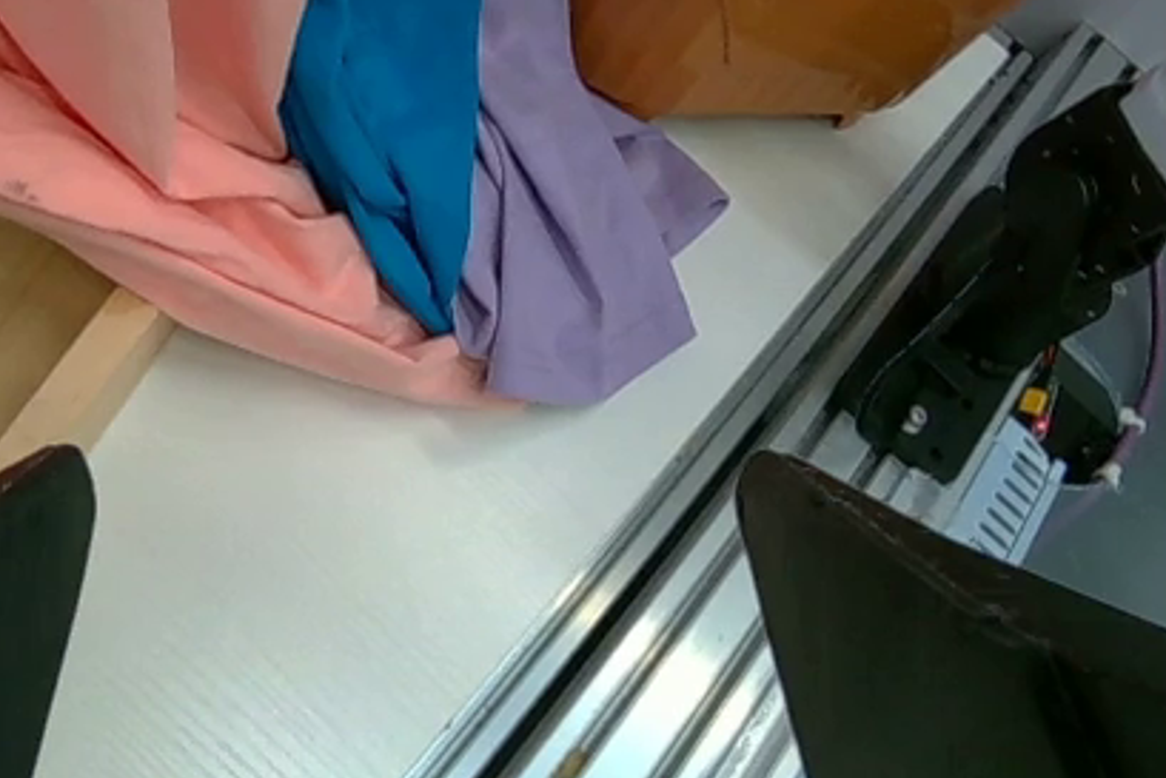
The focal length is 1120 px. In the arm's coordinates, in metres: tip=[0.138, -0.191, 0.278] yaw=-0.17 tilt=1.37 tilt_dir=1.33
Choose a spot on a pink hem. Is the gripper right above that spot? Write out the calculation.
Pink hem: pixel (286, 312)
Where the gripper would land: (185, 758)
Offset right in the picture ~ 0.012 m
Offset up in the picture ~ 0.142 m
Picture right, in the arm's axes = (cos(yaw), sin(yaw)) = (cos(-0.17), sin(-0.17)) = (0.986, -0.169)
Picture up, in the arm's axes = (-sin(yaw), cos(yaw)) = (0.169, 0.986)
Move = offset right * picture right + offset up * picture up = 0.012 * (0.986, -0.169) + 0.142 * (0.169, 0.986) = (0.036, 0.138) m
Target = tip + move = (0.138, -0.191) + (0.036, 0.138) = (0.174, -0.053) m
Length of the move = sqrt(0.036**2 + 0.138**2) = 0.143 m
Lined up (within 0.02 m)? 0.143 >= 0.02, so no
